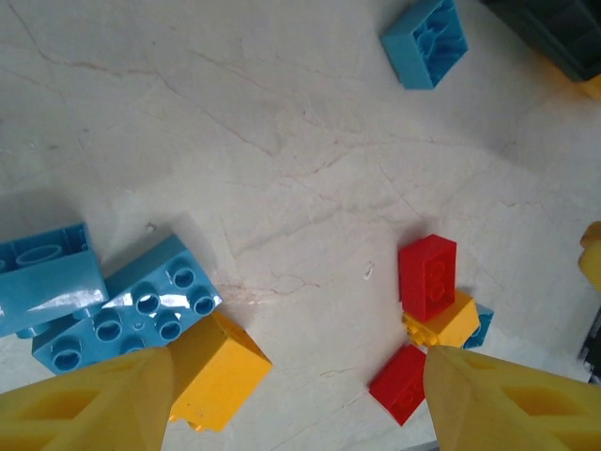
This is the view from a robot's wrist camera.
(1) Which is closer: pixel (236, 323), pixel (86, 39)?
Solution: Of the two, pixel (236, 323) and pixel (86, 39), the one nearest the camera is pixel (86, 39).
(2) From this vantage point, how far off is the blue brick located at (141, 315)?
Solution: The depth of the blue brick located at (141, 315) is 14.2 centimetres.
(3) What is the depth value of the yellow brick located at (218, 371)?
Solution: The yellow brick located at (218, 371) has a depth from the camera of 15.4 centimetres.
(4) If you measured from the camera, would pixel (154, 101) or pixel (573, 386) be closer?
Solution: Comparing pixel (154, 101) and pixel (573, 386), the smaller distance from the camera belongs to pixel (573, 386).
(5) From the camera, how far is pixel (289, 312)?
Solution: Relative to the camera, pixel (289, 312) sits at a depth of 20.9 centimetres.
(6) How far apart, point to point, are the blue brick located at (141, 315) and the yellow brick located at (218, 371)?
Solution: Measured point to point, the blue brick located at (141, 315) and the yellow brick located at (218, 371) are 4.0 centimetres apart.
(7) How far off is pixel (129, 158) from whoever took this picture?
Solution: In camera coordinates, pixel (129, 158) has a depth of 14.2 centimetres.
